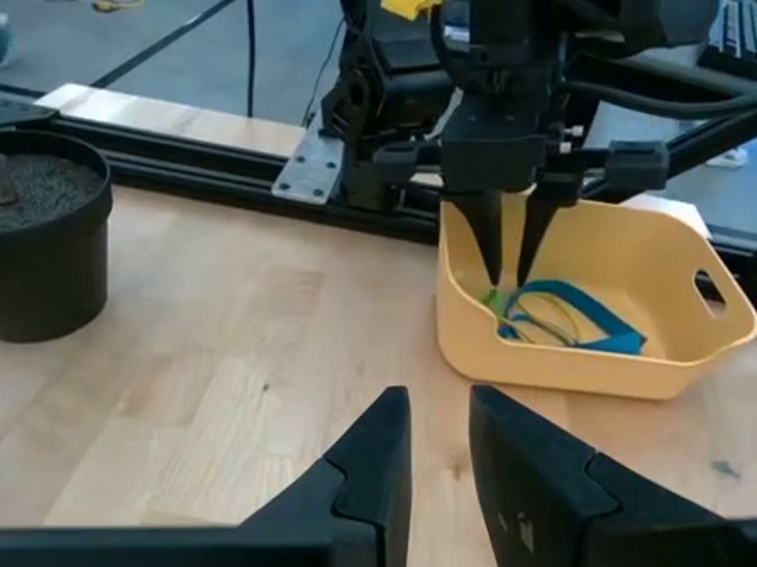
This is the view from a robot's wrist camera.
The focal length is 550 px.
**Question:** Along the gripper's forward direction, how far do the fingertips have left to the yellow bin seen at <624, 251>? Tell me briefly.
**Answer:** Around 33.5 centimetres forward.

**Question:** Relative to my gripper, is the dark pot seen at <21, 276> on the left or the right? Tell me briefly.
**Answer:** Easy: left.

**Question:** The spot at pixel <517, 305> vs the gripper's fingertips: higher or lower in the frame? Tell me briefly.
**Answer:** The spot at pixel <517, 305> is higher in the frame.

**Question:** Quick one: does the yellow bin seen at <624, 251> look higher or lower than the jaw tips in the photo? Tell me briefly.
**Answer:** In the photo, the yellow bin seen at <624, 251> appears higher than the jaw tips.

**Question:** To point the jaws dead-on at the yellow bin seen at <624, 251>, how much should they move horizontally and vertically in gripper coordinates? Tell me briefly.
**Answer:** Shift 18.1 centimetres to the right and 5.3 centimetres down.

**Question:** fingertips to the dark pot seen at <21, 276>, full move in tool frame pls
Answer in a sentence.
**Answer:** You'd move 21.7 centimetres to the left, 3.4 centimetres down and 19.8 centimetres forward.

